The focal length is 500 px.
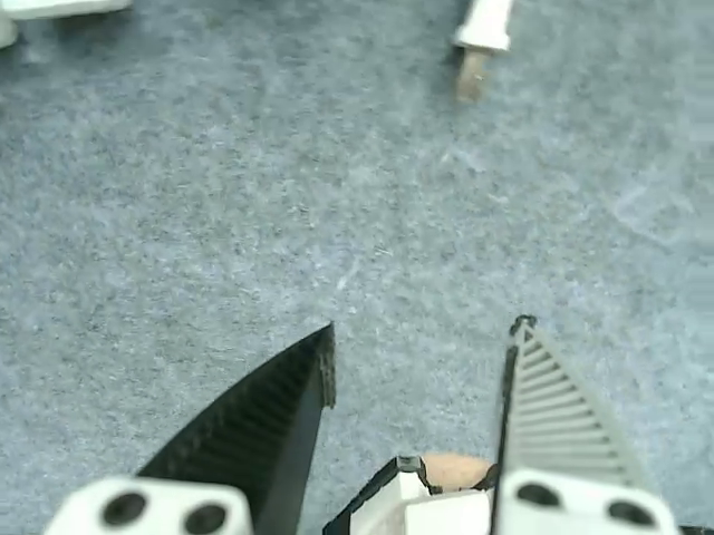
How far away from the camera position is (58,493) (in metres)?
0.277

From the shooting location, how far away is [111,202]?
18.6 centimetres

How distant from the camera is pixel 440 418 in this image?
0.244m

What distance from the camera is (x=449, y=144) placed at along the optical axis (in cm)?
17.2

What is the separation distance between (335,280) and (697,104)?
139 mm

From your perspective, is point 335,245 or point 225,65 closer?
point 225,65

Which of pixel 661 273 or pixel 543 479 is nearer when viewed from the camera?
pixel 543 479

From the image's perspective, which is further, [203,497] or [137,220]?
[137,220]

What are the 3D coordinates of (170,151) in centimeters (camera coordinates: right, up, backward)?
(-6.5, 4.0, -17.5)

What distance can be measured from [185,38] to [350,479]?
222 millimetres

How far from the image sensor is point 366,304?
20.8cm

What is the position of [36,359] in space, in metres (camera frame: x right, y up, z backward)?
(-0.143, -0.041, -0.226)

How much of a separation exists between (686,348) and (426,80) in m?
0.164

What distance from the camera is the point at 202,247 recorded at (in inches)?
7.68

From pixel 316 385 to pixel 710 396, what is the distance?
0.696 feet

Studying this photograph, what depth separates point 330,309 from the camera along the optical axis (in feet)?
0.687

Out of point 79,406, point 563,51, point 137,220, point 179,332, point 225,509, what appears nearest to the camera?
point 225,509

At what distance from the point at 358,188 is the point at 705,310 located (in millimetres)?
153

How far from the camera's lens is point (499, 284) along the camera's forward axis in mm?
202

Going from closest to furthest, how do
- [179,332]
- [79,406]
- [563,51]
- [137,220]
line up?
1. [563,51]
2. [137,220]
3. [179,332]
4. [79,406]

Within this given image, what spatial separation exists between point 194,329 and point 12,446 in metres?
0.131

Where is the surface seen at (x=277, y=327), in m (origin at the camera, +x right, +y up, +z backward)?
(-0.034, -0.026, -0.215)

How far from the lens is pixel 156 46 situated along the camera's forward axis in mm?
157
